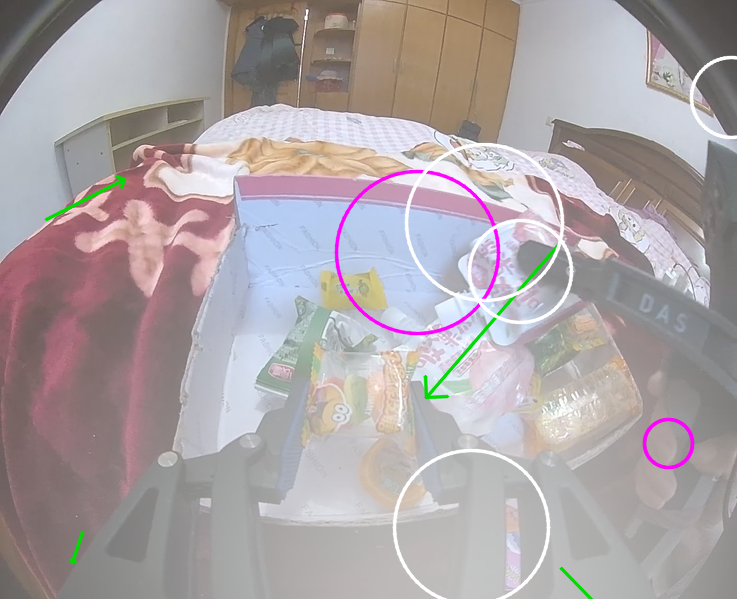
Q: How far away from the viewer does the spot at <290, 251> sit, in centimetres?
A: 19.1 cm
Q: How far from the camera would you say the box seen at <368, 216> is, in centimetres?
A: 17.5 cm
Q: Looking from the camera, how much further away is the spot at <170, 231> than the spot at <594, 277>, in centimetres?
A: 16.3 cm
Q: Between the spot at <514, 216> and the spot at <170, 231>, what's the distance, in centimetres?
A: 32.8 cm
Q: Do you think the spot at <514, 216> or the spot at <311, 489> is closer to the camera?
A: the spot at <311, 489>
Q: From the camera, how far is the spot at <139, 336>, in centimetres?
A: 14.3 cm
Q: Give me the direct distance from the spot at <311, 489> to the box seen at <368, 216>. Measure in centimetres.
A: 16.3 cm
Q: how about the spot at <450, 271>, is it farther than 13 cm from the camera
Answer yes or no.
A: yes
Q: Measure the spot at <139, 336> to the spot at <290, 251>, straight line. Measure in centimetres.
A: 12.0 cm
